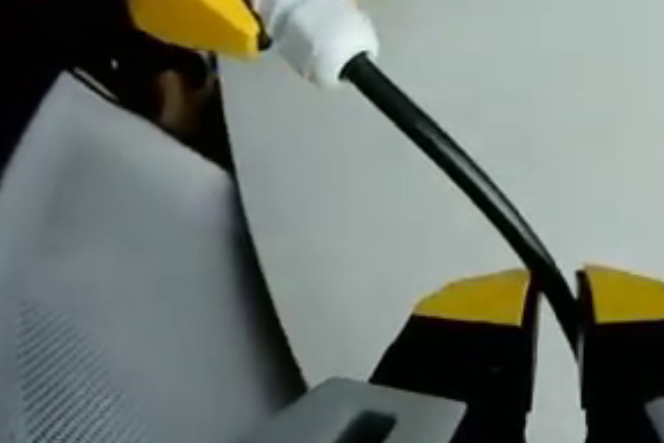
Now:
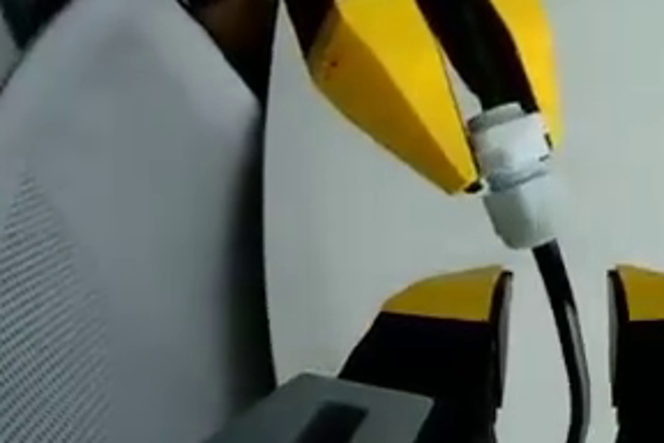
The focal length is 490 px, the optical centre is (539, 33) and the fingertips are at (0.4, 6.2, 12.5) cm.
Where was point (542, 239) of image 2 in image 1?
[339, 58]
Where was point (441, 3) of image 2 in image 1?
out of view
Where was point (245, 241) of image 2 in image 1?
[257, 303]
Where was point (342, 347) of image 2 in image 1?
[369, 355]
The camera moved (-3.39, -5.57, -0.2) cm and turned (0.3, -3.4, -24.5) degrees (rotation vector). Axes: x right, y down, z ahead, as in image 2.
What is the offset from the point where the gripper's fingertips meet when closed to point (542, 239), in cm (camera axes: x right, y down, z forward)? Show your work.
In image 1: (339, 58)
Lens distortion: small
Without the rotation = (339, 58) rotated by (-0.3, 3.4, 24.5) degrees = (378, -17)
Disparity in y = -17 - 239 = -256 px
Pixels from centre = -17 - 33 = -50 px
Depth = (focal length * move down - pixels from centre * move ahead) / disparity = (490 * (-5.57) - (-50) * (-0.2)) / (-256) = (-2729.3 - 10) / (-256) = -2739.3 / (-256) = 10.7 cm
Right of the camera: about 0.1 cm
Down from the camera: about 4.8 cm
From the fingertips = (right, down, depth) - fingertips = (0.1, 4.8, 10.7) - (0.4, 6.2, 12.5) = (-0.3, -1.4, -1.8) cm
Between the fingers? maybe
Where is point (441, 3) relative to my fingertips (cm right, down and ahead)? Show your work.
In image 1: out of view, so can't triangulate
Estimated depth: about 13.5 cm
Right of the camera = (x - centre x) * depth / focal length = (441 - 539) * 13.5 / 490 = -2.7 cm
Down from the camera = (y - centre y) * depth / focal length = (3 - 33) * 13.5 / 490 = -0.8 cm
From the fingertips = (right, down, depth) - fingertips = (-2.7, -0.8, 13.5) - (0.4, 6.2, 12.5) = (-3.1, -7.0, 1.0) cm
Between the fingers? no
